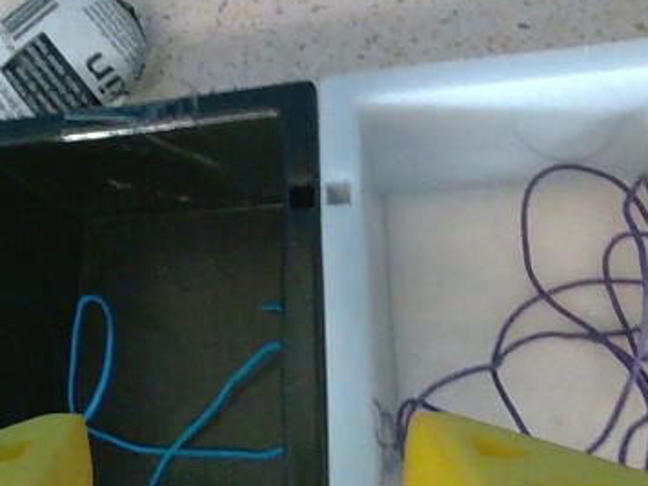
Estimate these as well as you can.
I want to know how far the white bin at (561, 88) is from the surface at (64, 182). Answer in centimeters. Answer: 16.0cm
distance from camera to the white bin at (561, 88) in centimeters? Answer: 18.4cm
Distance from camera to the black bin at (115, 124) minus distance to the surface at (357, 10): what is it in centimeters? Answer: -8.5cm
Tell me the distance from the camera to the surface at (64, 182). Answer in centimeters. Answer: 23.9cm
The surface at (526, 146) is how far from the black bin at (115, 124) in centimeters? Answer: 12.1cm
